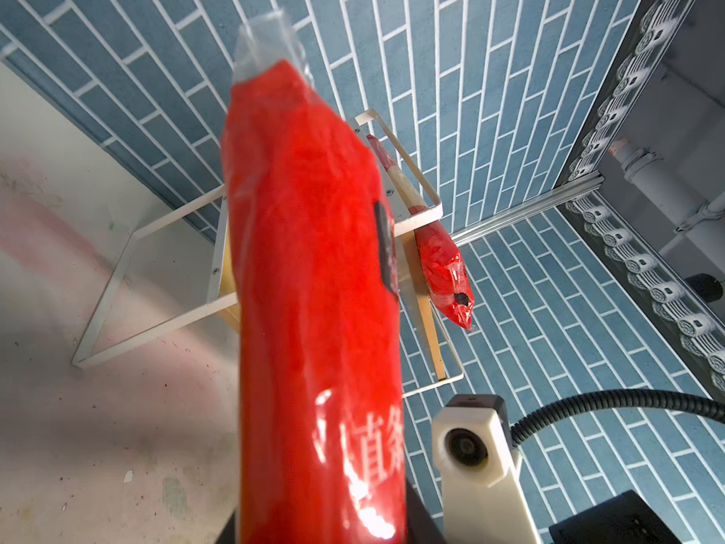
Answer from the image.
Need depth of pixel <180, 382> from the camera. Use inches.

15.0

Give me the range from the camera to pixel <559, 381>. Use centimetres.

75.5

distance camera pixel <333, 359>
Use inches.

2.3

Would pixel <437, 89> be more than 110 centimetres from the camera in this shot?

No.

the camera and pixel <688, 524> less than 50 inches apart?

Yes.

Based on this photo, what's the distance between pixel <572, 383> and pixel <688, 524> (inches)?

10.7

